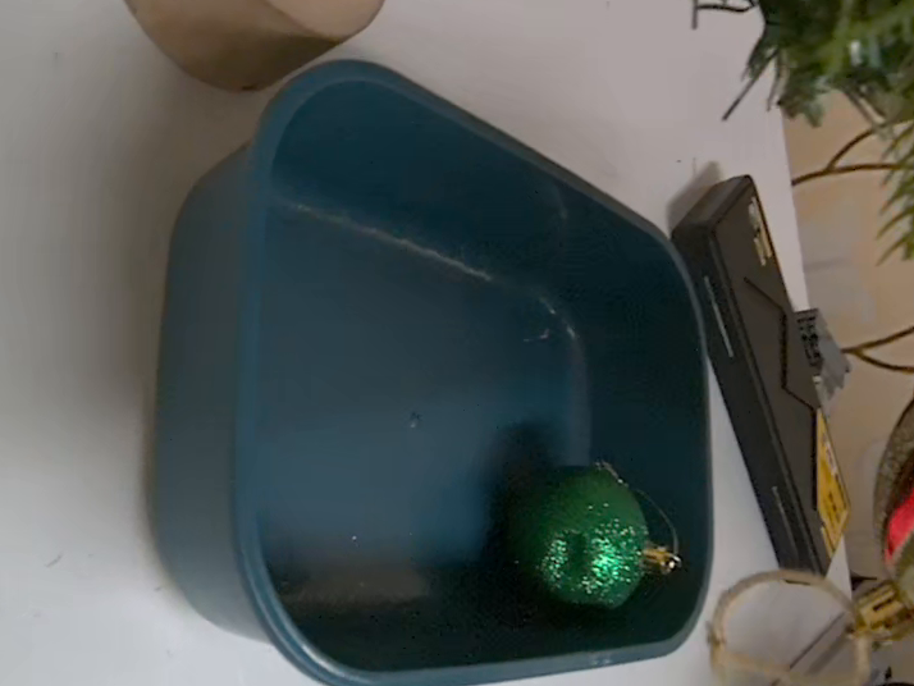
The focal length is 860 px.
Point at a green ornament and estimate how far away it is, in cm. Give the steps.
Location: (583, 547)
Opposite edges: (525, 575), (640, 505)
Apparent size = √((640 − 525)² + (575 − 505)²) = 135 px
Real size ≈ 5.2 cm
Distance = focal length × real size ÷ apparent size = 860 × 5.2 ÷ 135 = 33.1 cm
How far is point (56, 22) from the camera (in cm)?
24.4
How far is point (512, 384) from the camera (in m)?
0.381
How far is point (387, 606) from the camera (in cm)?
30.9
